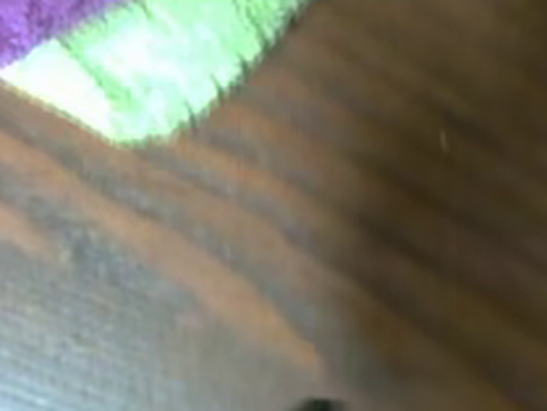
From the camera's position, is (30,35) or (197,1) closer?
(30,35)

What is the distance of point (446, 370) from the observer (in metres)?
0.20

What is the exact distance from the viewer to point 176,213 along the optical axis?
19.6cm

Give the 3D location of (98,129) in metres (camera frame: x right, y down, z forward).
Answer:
(-0.036, -0.017, 0.197)

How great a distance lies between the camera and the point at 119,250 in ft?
0.64

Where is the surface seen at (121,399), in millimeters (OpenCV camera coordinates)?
(-30, 40, 195)

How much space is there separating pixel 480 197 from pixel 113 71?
8.5cm

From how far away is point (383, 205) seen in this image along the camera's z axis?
197 mm

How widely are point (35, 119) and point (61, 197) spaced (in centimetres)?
1.8

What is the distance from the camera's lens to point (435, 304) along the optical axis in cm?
19.6

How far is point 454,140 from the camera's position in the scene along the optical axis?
0.20 metres

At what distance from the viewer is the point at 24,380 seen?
19.5 cm

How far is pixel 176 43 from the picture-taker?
0.18m

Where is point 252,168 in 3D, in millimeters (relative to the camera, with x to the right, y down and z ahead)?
(-4, -8, 197)

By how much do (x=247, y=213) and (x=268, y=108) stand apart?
2.4 cm

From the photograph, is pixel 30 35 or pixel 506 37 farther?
pixel 506 37

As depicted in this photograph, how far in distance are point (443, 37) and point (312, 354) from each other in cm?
7.9

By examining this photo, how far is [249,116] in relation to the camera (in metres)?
0.20

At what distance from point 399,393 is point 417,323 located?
0.053 feet
